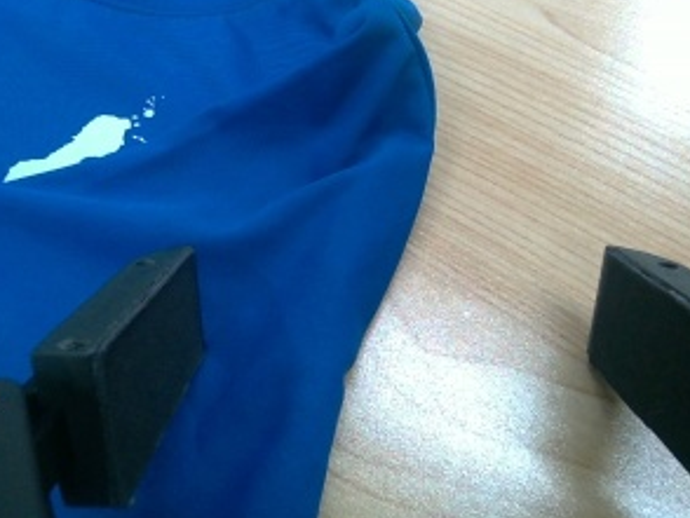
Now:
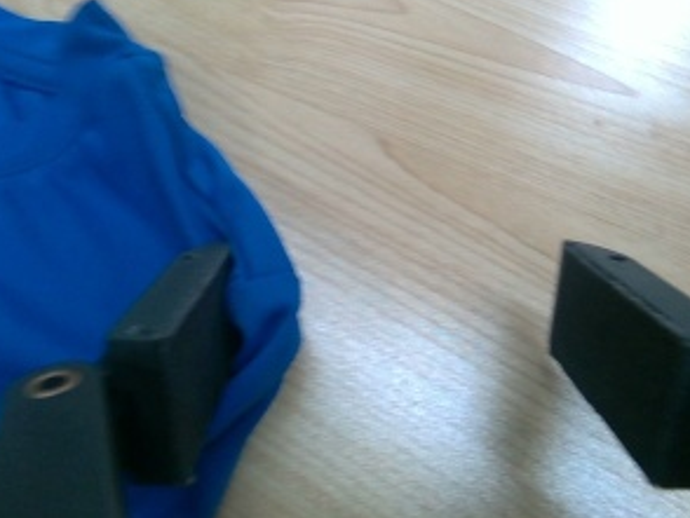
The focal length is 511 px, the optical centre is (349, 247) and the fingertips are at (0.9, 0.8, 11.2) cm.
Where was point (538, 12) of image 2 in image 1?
out of view
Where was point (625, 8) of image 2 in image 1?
out of view
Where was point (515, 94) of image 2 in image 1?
out of view
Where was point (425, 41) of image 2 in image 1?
out of view
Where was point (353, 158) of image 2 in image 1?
[521, 23]
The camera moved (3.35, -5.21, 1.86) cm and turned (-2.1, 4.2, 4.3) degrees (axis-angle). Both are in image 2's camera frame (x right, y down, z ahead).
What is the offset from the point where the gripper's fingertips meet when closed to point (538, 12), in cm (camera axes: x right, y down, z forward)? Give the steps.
Same point in image 1: out of view, so can't triangulate
Depth ≈ 15.8 cm
Right of the camera = (x - centre x) · depth / focal length = (538 - 349) · 15.8 / 511 = 5.8 cm
Down from the camera = (y - centre y) · depth / focal length = (12 - 247) · 15.8 / 511 = -7.3 cm
From the fingertips = (right, down, depth) - fingertips = (5.8, -7.3, 15.8) - (0.9, 0.8, 11.2) = (4.9, -8.1, 4.6) cm
Would the fingertips close on that exact spot? no
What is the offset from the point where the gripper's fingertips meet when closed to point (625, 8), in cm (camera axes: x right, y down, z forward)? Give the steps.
Same point in image 1: out of view, so can't triangulate
Depth ≈ 15.9 cm
Right of the camera = (x - centre x) · depth / focal length = (625 - 349) · 15.9 / 511 = 8.6 cm
Down from the camera = (y - centre y) · depth / focal length = (8 - 247) · 15.9 / 511 = -7.4 cm
From the fingertips = (right, down, depth) - fingertips = (8.6, -7.4, 15.9) - (0.9, 0.8, 11.2) = (7.7, -8.2, 4.7) cm
Would the fingertips close on that exact spot? no
